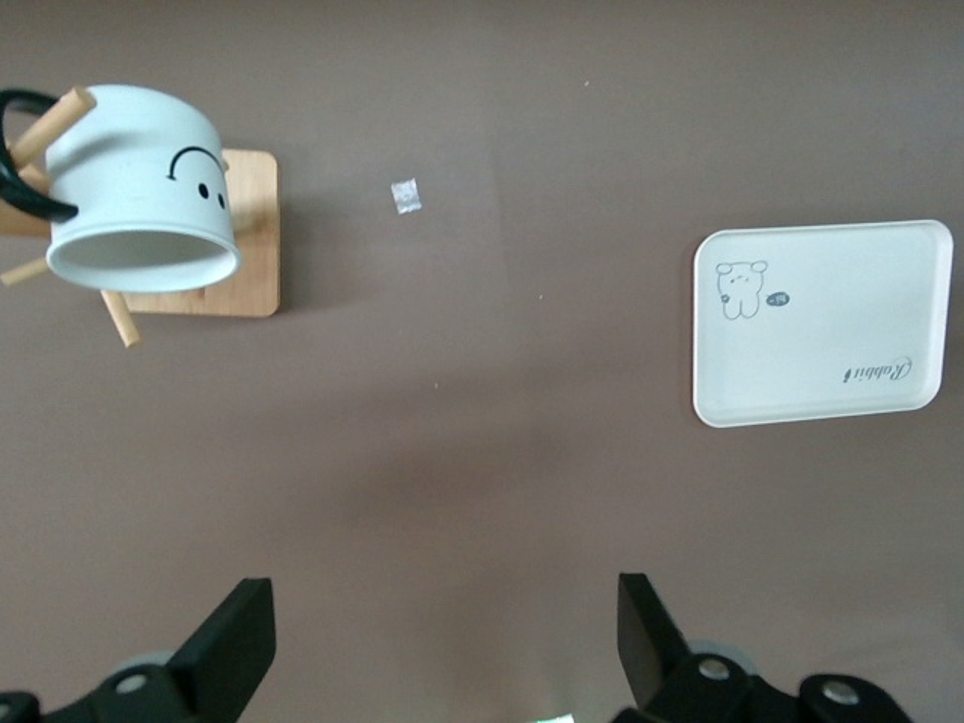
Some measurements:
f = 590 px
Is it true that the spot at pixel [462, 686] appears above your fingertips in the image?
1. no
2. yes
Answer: 1. no
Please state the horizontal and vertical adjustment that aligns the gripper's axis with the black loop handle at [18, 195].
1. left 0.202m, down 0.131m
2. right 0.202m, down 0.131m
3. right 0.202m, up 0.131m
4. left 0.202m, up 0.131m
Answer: 4. left 0.202m, up 0.131m
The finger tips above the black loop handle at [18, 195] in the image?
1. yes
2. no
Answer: 2. no
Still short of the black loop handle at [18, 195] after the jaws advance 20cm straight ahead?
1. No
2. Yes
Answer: 1. No
